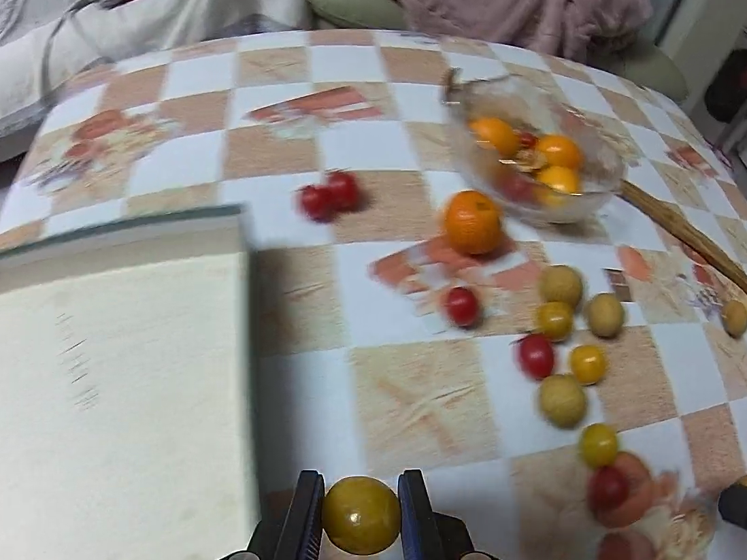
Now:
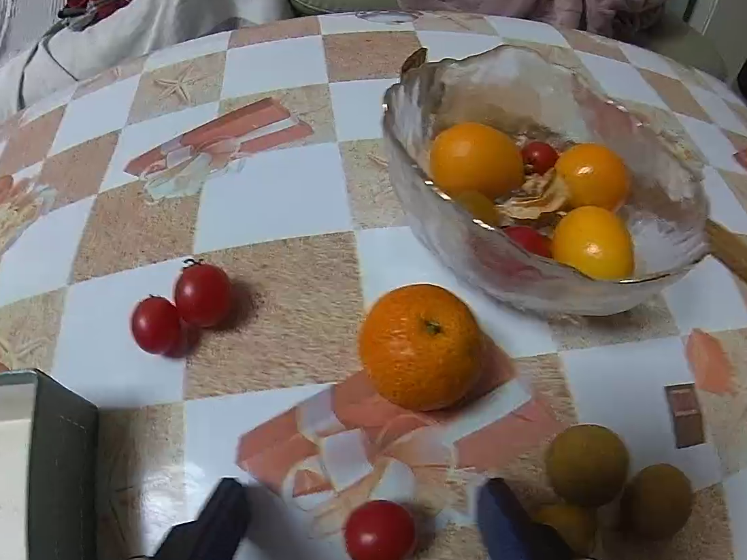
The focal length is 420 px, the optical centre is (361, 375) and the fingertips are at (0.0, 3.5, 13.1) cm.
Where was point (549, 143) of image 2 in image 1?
[532, 134]
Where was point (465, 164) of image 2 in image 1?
[488, 138]
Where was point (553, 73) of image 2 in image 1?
[536, 92]
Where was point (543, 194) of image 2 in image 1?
[530, 159]
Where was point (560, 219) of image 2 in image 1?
[541, 171]
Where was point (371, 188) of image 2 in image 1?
[428, 150]
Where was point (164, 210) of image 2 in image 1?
[289, 145]
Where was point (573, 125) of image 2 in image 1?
[547, 124]
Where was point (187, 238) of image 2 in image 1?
[313, 162]
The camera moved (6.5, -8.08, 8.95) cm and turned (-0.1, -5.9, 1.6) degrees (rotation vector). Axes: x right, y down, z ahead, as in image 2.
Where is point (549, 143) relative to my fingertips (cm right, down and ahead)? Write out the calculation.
Match in image 1: (532, 134)
Lens distortion: too large to triangulate
Estimated depth ≈ 16.8 cm
Right of the camera ≈ 9.2 cm
Down from the camera ≈ -11.3 cm
From the fingertips = (right, down, depth) - fingertips = (9.2, -11.3, 16.8) - (0.0, 3.5, 13.1) = (9.2, -14.8, 3.7) cm
If I closed now, would that point be between the fingertips? no
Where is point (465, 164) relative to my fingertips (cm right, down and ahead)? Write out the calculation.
Match in image 1: (488, 138)
Lens distortion: too large to triangulate
Estimated depth ≈ 13.7 cm
Right of the camera ≈ 3.8 cm
Down from the camera ≈ -7.7 cm
From the fingertips = (right, down, depth) - fingertips = (3.8, -7.7, 13.7) - (0.0, 3.5, 13.1) = (3.8, -11.2, 0.6) cm
If I closed now, would that point be between the fingertips? no
